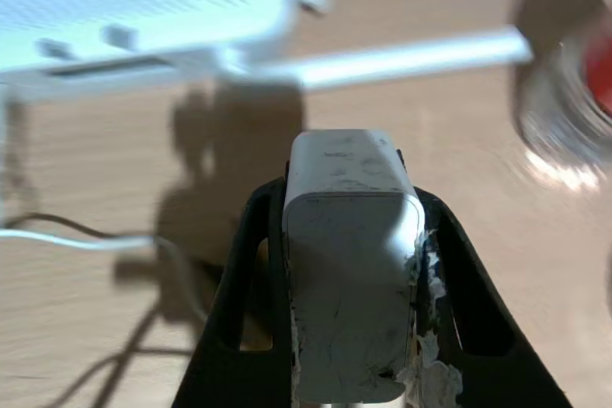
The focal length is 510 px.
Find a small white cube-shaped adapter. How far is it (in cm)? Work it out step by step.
Location: (352, 217)
Edge pixels: (288, 266), (419, 266)
Size in pixels = 419 - 288 = 131 px
Physical size ≈ 2.7 cm
Depth = focal length × physical size / size in pixels = 510 × 2.7 / 131 = 10.5 cm
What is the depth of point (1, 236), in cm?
24.0
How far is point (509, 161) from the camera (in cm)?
27.1
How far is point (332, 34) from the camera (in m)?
0.28
